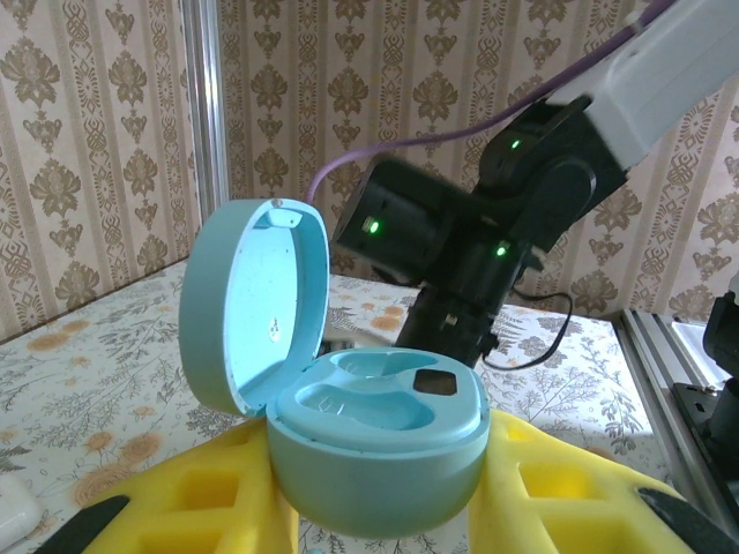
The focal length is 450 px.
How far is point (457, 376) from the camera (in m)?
0.091
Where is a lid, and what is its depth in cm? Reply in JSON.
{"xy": [255, 285], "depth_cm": 9.7}
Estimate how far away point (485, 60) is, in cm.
64.1
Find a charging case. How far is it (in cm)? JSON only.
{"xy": [378, 432], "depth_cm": 6.8}
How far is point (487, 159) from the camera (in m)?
0.301
